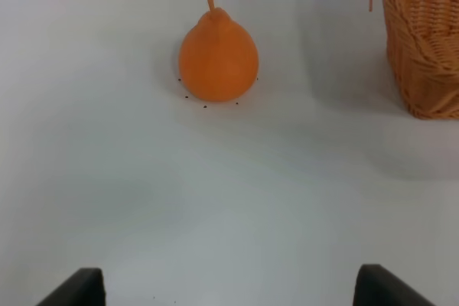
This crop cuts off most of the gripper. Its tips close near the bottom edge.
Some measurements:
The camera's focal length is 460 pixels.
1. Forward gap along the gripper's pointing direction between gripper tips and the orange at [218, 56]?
352 mm ahead.
